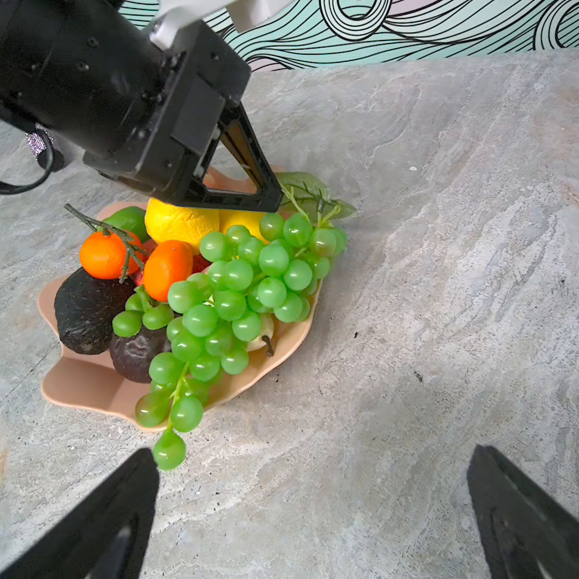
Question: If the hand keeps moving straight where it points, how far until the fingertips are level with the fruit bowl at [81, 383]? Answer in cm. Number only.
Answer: 12.9

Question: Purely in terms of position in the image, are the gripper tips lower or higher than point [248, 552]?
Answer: higher

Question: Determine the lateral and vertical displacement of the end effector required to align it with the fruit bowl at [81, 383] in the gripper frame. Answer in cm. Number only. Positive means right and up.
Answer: [-16.7, -9.5]

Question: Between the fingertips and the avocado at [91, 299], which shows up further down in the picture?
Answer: the fingertips

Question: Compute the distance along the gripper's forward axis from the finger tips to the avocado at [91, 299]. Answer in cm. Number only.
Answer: 16.3

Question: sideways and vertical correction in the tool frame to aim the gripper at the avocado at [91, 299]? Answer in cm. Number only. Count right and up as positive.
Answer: [-16.6, -4.8]

